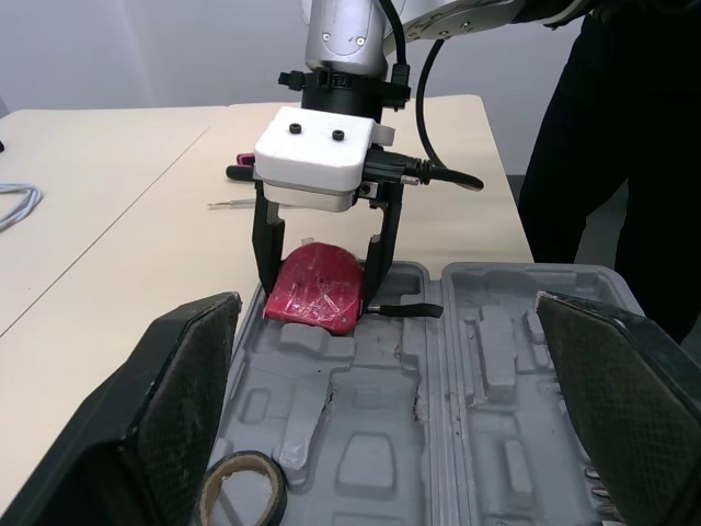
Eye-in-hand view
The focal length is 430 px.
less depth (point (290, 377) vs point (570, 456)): Point (570, 456)
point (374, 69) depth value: 22.7 cm
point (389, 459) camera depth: 21.2 cm
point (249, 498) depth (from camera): 20.0 cm
